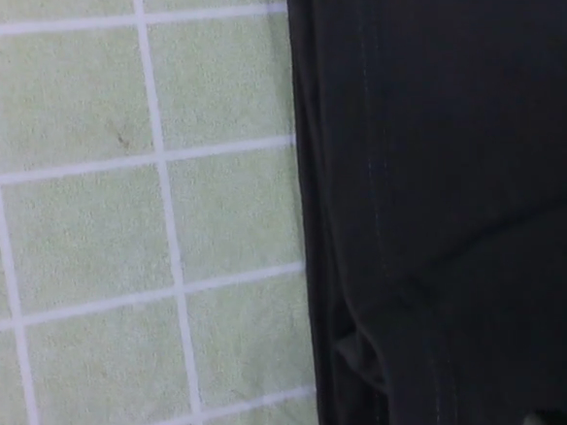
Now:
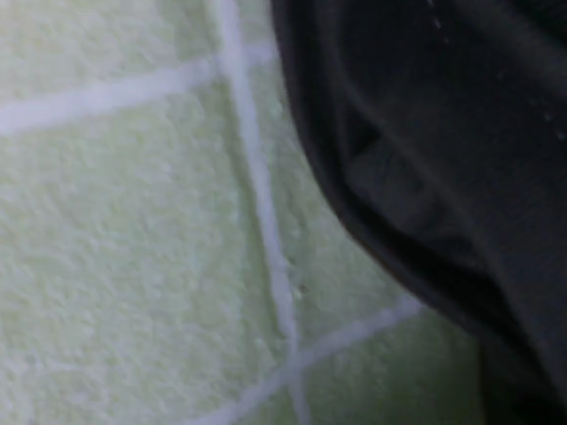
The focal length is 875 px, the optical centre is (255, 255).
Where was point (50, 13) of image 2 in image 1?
out of view
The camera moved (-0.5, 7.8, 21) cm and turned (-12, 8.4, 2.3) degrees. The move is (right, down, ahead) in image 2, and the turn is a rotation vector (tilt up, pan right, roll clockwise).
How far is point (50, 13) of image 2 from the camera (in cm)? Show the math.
In image 1: out of view, so can't triangulate
Depth ≈ 9.1 cm
